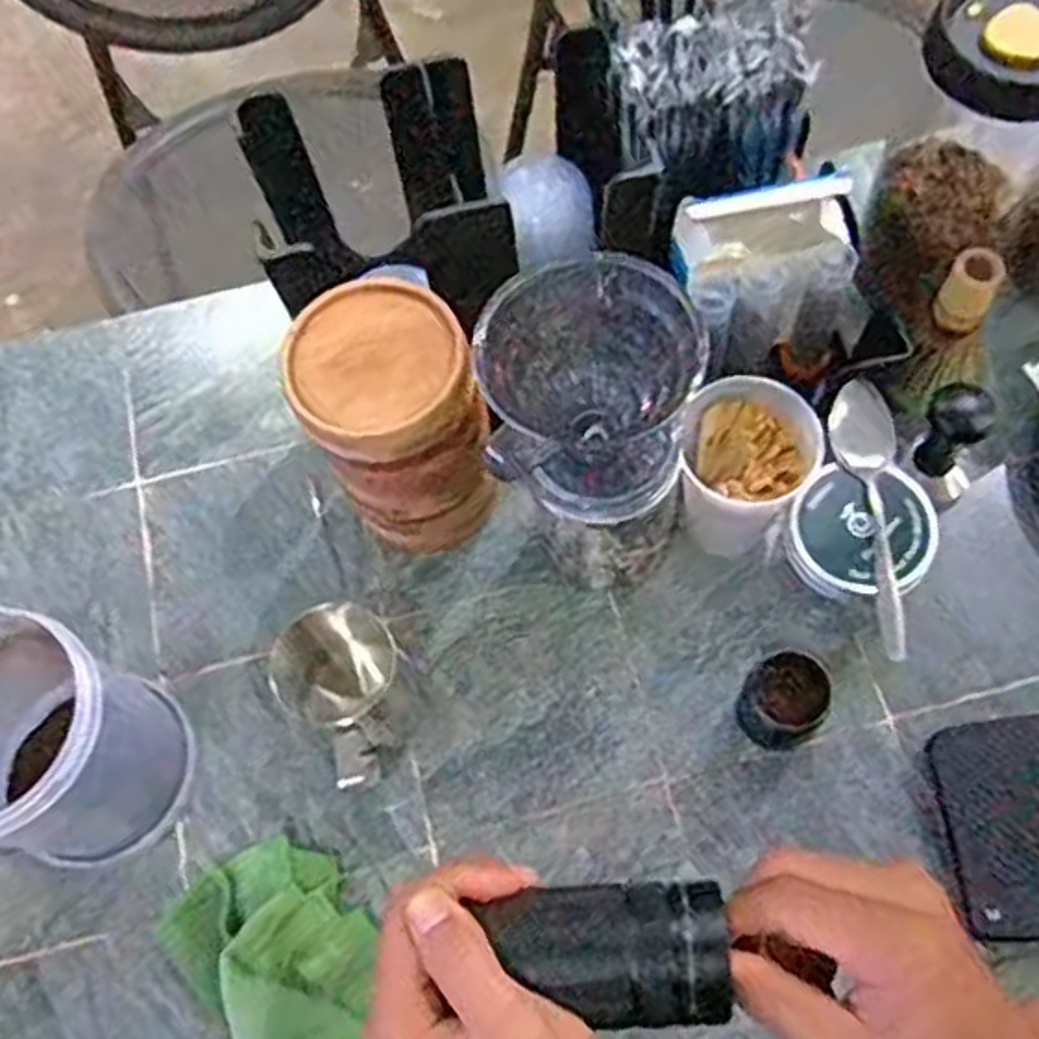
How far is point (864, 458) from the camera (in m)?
0.592
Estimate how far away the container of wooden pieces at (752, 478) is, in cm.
65.1
